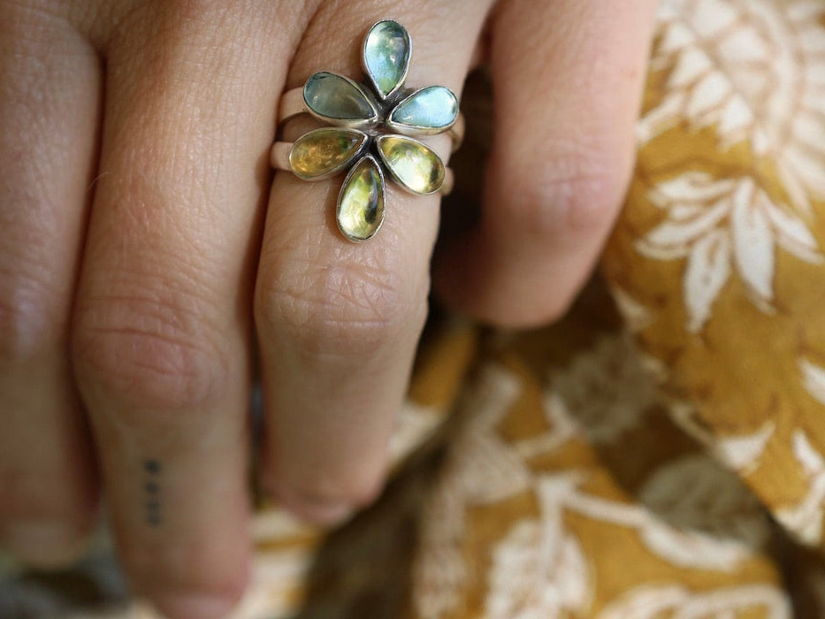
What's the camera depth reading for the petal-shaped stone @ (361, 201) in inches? ~5.8 in
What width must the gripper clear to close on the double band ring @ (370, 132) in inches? ~0.7 in
